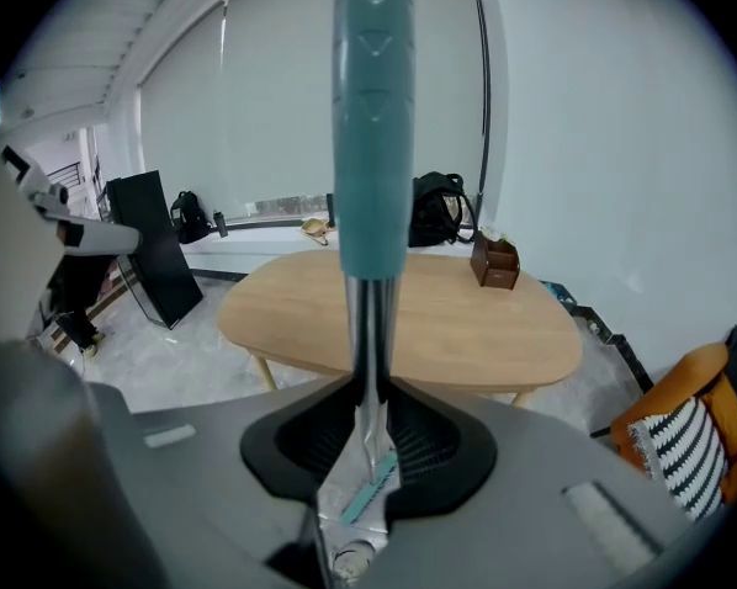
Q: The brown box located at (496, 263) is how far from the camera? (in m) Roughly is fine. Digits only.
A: 0.46
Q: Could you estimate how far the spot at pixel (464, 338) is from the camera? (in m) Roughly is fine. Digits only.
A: 0.34
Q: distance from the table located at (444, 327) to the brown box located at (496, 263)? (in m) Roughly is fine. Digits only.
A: 0.27
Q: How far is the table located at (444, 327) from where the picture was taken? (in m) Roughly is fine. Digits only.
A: 0.36
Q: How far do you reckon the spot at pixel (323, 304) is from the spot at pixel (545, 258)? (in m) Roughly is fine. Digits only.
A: 1.12
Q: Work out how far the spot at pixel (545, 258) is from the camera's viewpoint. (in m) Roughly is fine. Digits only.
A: 0.75
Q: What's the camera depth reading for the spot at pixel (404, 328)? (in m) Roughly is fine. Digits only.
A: 0.37
